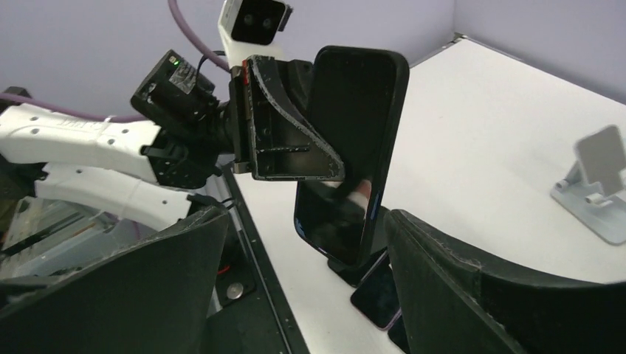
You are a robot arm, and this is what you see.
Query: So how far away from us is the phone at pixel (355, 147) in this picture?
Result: 209 millimeters
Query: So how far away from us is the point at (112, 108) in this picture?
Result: 635 millimeters
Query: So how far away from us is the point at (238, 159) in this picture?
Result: 268 millimeters
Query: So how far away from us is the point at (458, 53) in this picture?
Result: 806 millimeters
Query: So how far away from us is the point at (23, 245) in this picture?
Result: 817 millimeters
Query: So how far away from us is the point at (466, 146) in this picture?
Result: 614 millimeters
